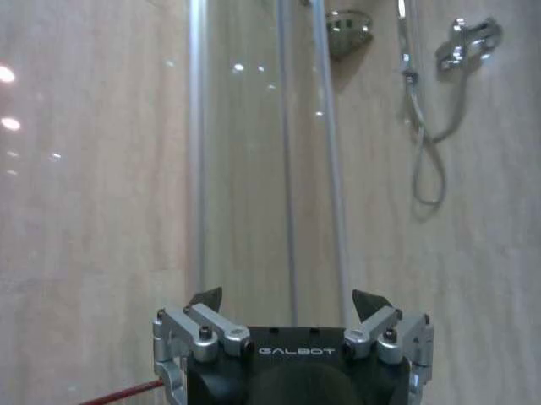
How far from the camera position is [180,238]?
2.614ft

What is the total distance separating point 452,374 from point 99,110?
1273 millimetres

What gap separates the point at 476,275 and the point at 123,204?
1125 millimetres

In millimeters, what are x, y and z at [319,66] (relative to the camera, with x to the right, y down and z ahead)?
(92, -212, 557)

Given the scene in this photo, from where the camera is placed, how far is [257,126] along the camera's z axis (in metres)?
0.658

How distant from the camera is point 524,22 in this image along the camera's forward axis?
77.2 centimetres

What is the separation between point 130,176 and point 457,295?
3.626 ft

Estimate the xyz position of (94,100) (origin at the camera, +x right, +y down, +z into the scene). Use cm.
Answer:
(-45.9, -20.0, 69.6)

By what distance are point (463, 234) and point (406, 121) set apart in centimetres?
40.7

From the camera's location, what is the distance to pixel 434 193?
3.481ft

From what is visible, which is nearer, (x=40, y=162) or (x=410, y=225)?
(x=40, y=162)

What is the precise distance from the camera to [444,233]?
102.4cm

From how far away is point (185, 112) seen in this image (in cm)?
86.4

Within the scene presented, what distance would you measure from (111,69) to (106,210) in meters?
0.289

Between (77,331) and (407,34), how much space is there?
1303 millimetres

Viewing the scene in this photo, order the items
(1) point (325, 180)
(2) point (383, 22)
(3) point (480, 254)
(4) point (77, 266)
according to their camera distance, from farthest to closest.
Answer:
(2) point (383, 22) > (3) point (480, 254) > (4) point (77, 266) > (1) point (325, 180)

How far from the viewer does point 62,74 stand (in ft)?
2.164

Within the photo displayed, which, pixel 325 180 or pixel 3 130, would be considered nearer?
pixel 325 180

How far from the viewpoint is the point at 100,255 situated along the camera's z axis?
0.660 metres

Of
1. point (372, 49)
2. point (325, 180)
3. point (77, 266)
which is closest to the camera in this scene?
point (325, 180)

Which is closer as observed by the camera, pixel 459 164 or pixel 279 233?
pixel 279 233

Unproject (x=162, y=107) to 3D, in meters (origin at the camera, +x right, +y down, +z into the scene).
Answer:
(-0.332, -0.219, 0.815)

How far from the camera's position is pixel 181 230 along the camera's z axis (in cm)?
80.2
